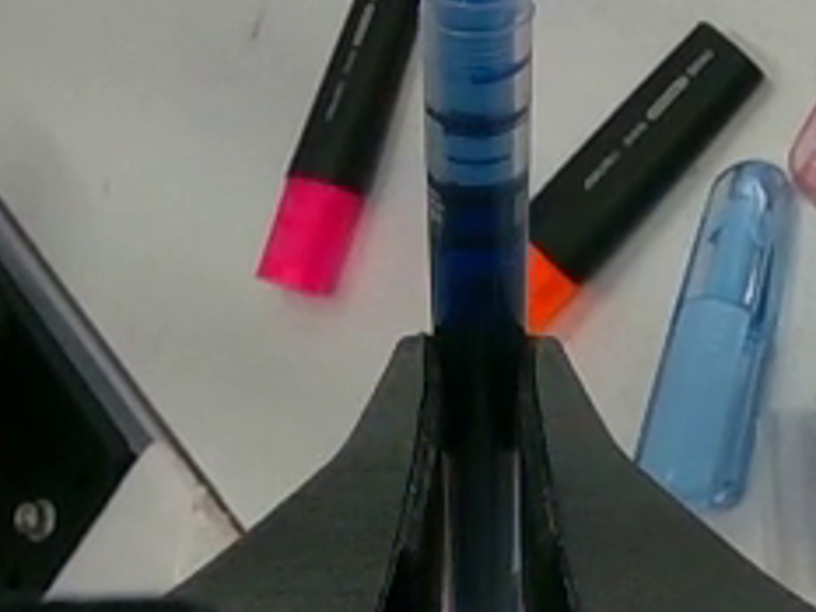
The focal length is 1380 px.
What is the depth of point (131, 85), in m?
0.501
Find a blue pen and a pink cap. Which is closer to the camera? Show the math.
Blue pen: pixel (478, 15), depth ≈ 11.6 cm
Pink cap: pixel (313, 229), depth ≈ 40.9 cm
Depths: 11.6 < 40.9
Answer: blue pen
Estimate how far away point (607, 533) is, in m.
0.093
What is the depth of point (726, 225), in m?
0.335
